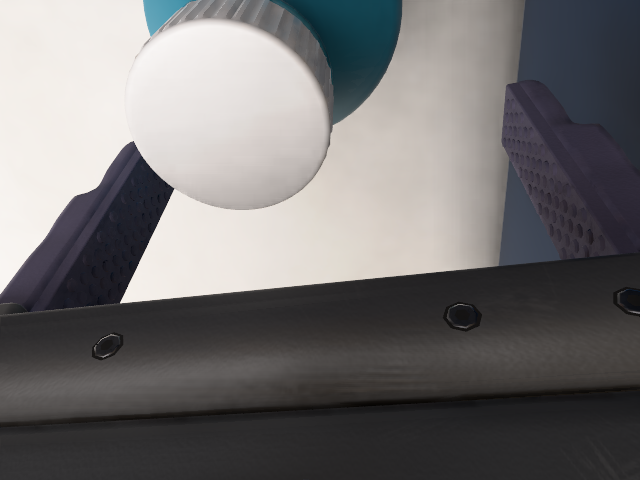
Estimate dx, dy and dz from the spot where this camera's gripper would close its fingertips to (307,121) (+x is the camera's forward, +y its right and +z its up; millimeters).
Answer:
(-76, -4, -13)

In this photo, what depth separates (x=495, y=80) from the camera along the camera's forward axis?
0.25 metres

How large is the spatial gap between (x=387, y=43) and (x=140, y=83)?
2.81 inches

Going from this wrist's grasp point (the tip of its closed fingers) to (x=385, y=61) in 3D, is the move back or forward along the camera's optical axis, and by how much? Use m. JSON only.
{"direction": "back", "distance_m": 0.026}

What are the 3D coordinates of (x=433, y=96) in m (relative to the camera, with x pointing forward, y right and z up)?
(0.255, 0.063, 0.080)

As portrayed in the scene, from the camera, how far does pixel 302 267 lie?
344 mm

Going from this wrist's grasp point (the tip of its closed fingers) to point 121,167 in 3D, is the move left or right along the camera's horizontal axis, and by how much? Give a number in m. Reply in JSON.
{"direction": "left", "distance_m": 0.061}

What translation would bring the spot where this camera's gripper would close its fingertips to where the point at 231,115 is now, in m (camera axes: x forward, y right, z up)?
(-0.076, -0.016, -0.013)

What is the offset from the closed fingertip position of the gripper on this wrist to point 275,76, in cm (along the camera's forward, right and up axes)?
(-8.0, -0.8, -0.8)

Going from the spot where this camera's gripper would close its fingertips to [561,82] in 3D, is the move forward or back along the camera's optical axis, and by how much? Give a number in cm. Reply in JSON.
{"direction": "forward", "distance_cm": 2.4}

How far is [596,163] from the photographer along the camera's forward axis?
0.321 feet

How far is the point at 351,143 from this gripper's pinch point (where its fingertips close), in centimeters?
13.0

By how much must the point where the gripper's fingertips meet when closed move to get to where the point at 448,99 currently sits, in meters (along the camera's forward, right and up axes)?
(0.107, 0.070, 0.046)

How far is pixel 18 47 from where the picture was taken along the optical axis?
0.25m

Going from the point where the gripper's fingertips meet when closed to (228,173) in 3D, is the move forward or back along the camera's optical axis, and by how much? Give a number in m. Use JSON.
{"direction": "back", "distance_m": 0.069}

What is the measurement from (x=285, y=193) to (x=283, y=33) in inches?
1.04

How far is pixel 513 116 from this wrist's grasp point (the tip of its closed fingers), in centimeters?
5.7

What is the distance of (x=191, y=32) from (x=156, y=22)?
0.188ft

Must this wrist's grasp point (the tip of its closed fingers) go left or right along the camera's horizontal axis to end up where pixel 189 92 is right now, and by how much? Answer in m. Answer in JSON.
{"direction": "left", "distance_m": 0.022}

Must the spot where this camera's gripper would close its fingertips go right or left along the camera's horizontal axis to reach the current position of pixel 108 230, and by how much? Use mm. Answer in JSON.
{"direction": "left", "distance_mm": 57}
